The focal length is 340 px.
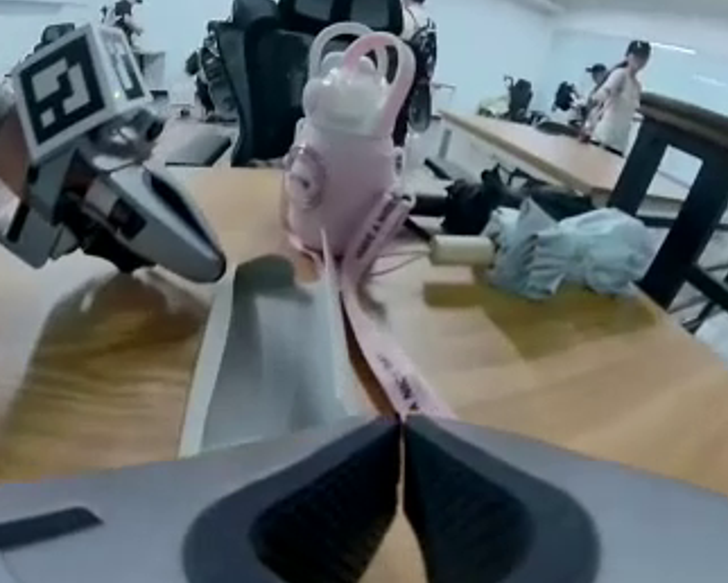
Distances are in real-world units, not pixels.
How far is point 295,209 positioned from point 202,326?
13.4cm

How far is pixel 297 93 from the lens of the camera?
2.901ft

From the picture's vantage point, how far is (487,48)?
4430 millimetres

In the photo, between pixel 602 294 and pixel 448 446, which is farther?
pixel 602 294

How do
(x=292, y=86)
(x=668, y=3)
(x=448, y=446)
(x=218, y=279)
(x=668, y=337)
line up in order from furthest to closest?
(x=668, y=3) > (x=292, y=86) > (x=668, y=337) > (x=218, y=279) > (x=448, y=446)

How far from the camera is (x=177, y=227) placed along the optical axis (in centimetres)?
22.2

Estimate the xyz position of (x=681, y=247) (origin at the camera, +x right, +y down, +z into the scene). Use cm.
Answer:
(51.9, -5.7, 41.1)

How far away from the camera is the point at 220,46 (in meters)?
1.032

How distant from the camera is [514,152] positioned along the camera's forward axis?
3.578ft

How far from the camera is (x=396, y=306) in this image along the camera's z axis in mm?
293

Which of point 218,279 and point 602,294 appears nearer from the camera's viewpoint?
point 218,279

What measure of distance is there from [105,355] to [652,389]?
43.5cm

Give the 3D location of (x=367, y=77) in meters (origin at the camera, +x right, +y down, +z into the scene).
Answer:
(-0.001, -0.181, 0.253)

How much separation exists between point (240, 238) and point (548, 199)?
0.380m

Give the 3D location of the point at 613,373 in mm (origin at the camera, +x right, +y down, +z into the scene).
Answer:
(217, 80, 252)

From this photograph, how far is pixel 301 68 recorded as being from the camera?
85.4 cm

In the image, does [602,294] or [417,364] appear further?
[602,294]

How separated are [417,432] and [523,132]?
1765mm

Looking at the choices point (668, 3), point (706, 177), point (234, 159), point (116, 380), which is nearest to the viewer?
point (116, 380)

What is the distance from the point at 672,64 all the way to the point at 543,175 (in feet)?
16.510

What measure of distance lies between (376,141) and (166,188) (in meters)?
0.176

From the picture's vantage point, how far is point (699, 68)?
8.563 feet

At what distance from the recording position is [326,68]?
337 mm
